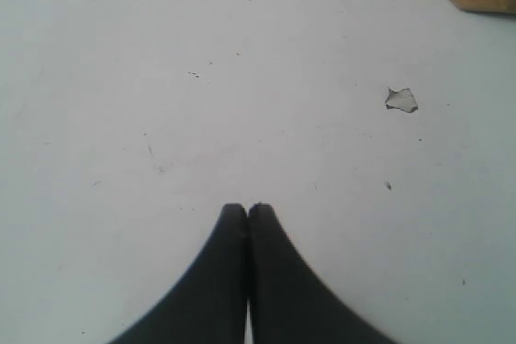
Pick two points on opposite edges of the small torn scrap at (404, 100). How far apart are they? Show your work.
True size ≈ 2.0 cm
Opposite edges: (385, 100), (415, 100)
Size in the image = 415 − 385 = 30 px
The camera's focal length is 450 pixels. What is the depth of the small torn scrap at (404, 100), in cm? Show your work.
Depth = focal length × true size ÷ size in the image = 450 × 2.0 ÷ 30 = 30.0 cm
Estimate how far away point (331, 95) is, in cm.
30.0
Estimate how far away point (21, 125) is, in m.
0.283
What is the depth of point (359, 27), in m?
0.347
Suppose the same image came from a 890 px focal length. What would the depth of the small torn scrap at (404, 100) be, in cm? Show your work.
Depth = focal length × true size ÷ size in the image = 890 × 2.0 ÷ 30 = 59.3 cm
